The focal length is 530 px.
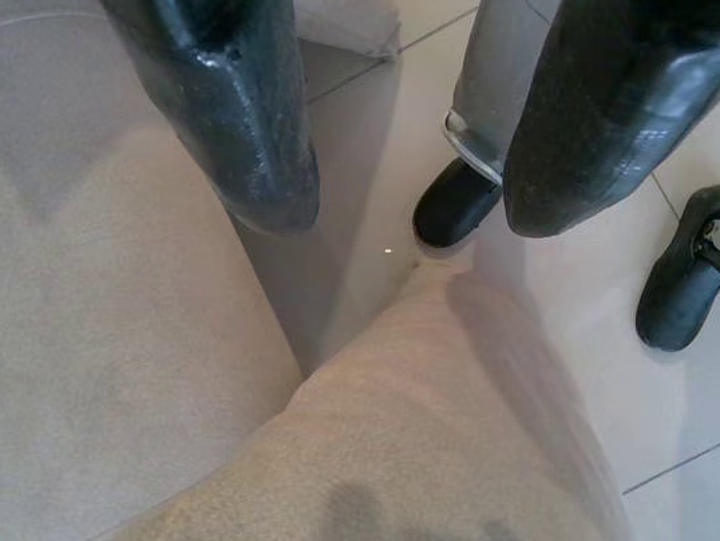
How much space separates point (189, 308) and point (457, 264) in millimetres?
432

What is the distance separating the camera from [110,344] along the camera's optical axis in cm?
25.7

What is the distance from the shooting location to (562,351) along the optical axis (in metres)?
0.634

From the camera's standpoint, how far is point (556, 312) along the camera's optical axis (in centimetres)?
63.7

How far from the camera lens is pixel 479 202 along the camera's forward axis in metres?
0.626

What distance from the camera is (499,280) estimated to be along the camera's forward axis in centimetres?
64.6

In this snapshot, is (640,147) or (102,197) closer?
(640,147)

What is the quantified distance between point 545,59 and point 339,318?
2.004ft

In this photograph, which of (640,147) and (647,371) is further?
(647,371)

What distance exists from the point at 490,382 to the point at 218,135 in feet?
0.766

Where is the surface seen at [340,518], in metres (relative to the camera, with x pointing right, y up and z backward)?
(-0.005, -0.069, -0.148)

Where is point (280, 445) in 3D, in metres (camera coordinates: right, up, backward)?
(-0.025, -0.055, -0.170)

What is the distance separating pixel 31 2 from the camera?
290mm

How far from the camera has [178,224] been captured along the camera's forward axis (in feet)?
0.956

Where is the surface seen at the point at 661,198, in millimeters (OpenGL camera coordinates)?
(355, 84, -626)

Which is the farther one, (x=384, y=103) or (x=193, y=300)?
(x=384, y=103)

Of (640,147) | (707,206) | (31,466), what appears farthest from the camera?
(707,206)

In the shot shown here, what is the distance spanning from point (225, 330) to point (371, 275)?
1.341ft

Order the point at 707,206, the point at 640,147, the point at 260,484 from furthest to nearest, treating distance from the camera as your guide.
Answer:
the point at 707,206 > the point at 260,484 > the point at 640,147

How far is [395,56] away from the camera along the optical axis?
0.668m

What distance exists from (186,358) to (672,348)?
56.5 cm

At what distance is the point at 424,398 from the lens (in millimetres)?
222
